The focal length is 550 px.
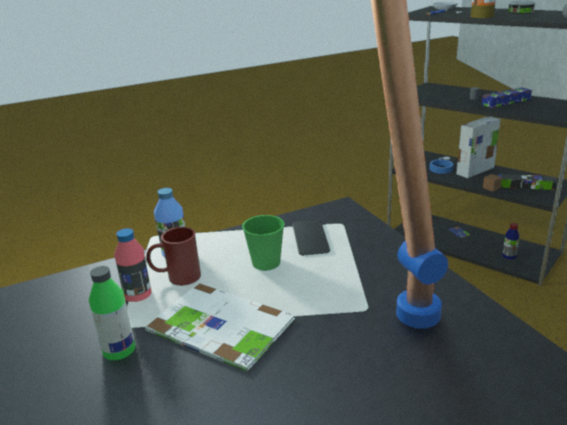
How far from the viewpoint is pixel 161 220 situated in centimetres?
115.6

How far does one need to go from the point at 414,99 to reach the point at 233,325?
0.492m

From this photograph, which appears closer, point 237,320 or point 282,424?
point 282,424

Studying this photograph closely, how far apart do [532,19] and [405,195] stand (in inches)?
50.44

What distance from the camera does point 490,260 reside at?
219.8 cm

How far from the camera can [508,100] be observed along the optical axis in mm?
1990

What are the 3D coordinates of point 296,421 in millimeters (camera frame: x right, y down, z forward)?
(18, 298, 784)

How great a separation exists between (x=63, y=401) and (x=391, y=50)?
0.706 m

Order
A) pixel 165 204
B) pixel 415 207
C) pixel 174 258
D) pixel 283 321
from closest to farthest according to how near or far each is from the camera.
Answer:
pixel 415 207
pixel 283 321
pixel 174 258
pixel 165 204

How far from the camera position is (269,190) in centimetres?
294.4

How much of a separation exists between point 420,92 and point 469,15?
0.362m

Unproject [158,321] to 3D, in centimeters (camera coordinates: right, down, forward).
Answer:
(-22.6, 19.7, 98.8)

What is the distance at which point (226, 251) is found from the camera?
3.984 ft

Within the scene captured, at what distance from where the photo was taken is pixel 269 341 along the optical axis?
3.035 ft

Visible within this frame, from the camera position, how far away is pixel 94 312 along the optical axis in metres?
0.878

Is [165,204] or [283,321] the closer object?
[283,321]

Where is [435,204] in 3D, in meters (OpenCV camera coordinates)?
(0.749, -0.041, 2.702)

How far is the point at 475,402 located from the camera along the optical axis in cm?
79.7

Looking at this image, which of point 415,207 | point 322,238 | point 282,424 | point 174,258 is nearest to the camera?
point 282,424

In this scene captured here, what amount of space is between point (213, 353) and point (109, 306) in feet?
0.604

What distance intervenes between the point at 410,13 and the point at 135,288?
1.522 m

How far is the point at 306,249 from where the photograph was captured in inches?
46.74
